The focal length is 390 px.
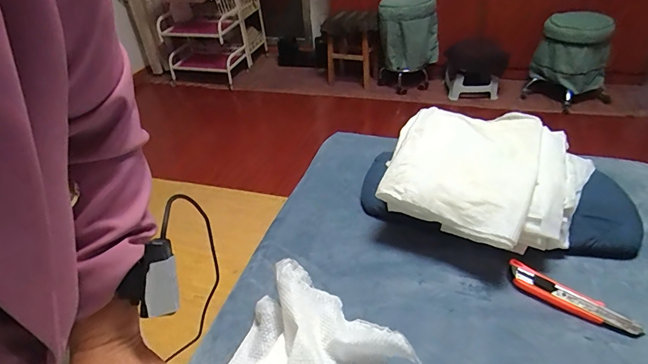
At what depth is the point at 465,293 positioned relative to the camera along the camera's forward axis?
552 mm

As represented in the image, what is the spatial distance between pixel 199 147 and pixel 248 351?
2.377 m

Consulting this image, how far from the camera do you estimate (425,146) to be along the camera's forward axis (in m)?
0.668

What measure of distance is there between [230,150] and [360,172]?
2.021m

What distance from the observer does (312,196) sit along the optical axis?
0.734 metres

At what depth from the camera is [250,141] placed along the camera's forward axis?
8.924 ft

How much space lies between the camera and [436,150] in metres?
0.663

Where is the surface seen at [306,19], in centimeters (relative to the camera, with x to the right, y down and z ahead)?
(-11.7, -109.4, 264.4)

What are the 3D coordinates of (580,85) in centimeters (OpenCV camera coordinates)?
(135.3, -51.1, 207.0)

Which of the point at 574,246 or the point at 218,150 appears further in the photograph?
the point at 218,150

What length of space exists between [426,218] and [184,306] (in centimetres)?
100.6

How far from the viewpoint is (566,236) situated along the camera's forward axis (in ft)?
1.870

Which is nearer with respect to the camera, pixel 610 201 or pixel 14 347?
pixel 14 347

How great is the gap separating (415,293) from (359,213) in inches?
7.33

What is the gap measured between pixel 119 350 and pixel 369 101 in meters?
2.240

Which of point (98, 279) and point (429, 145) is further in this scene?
point (429, 145)

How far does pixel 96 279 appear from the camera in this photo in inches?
13.49

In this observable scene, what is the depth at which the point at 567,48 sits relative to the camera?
196.3 centimetres

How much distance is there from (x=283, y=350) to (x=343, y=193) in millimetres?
331

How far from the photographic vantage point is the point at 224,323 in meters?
0.538

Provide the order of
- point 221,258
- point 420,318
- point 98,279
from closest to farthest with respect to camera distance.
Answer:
point 98,279, point 420,318, point 221,258

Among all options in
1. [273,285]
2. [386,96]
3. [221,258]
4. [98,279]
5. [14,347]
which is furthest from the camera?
[386,96]

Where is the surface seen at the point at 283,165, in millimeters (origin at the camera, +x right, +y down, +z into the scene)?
(-274, -109, 2666)
